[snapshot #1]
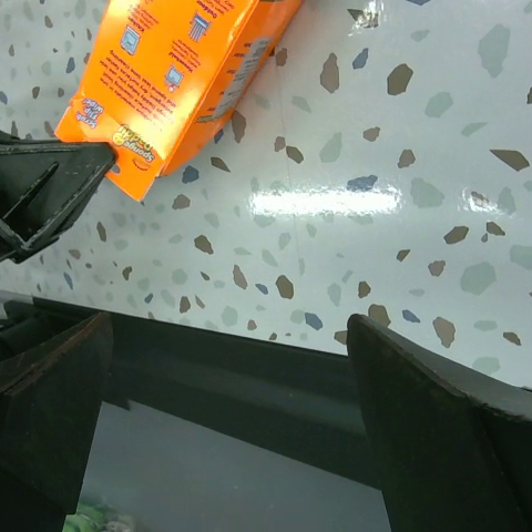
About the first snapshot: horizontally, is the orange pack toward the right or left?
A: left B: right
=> A
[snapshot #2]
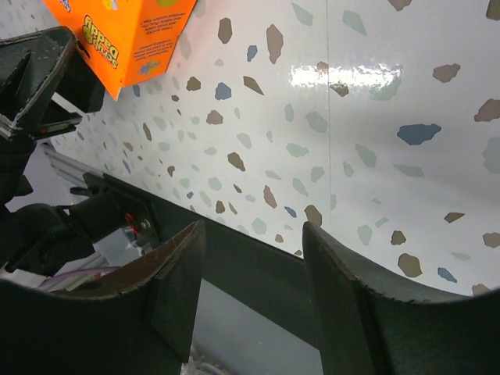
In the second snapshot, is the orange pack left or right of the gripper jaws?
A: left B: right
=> A
